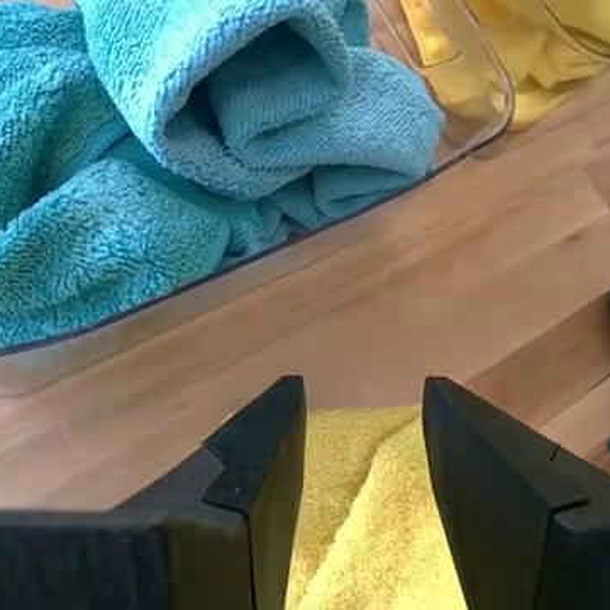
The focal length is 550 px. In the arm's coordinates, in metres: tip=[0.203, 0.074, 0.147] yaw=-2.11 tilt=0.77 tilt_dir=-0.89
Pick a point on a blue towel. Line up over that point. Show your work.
Blue towel: pixel (85, 161)
Where the gripper would land: (237, 470)
Offset right in the image ~ -0.074 m
Offset up in the image ~ 0.104 m
Image right, in the arm's axes = (cos(yaw), sin(yaw)) = (cos(-2.11), sin(-2.11)) = (-0.513, -0.858)
Image up, in the arm's axes = (-sin(yaw), cos(yaw)) = (0.858, -0.513)
Move = offset right * image right + offset up * image up = -0.074 * (-0.513, -0.858) + 0.104 * (0.858, -0.513) = (0.127, 0.010) m
Target = tip + move = (0.203, 0.074) + (0.127, 0.010) = (0.330, 0.084) m
Length of the move = sqrt(0.127**2 + 0.010**2) = 0.127 m
Lined up to begin with (within 0.02 m)? 0.127 >= 0.02, so no
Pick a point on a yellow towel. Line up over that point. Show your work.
Yellow towel: pixel (371, 561)
Where the gripper would land: (237, 470)
Offset right in the image ~ 0.054 m
Offset up in the image ~ -0.038 m
Image right, in the arm's axes = (cos(yaw), sin(yaw)) = (cos(-2.11), sin(-2.11)) = (-0.513, -0.858)
Image up, in the arm's axes = (-sin(yaw), cos(yaw)) = (0.858, -0.513)
Move = offset right * image right + offset up * image up = 0.054 * (-0.513, -0.858) + (-0.038) * (0.858, -0.513) = (-0.060, -0.027) m
Target = tip + move = (0.203, 0.074) + (-0.060, -0.027) = (0.143, 0.047) m
Length of the move = sqrt((-0.060)**2 + (-0.027)**2) = 0.066 m
Lined up to begin with (within 0.02 m)? 0.066 >= 0.02, so no
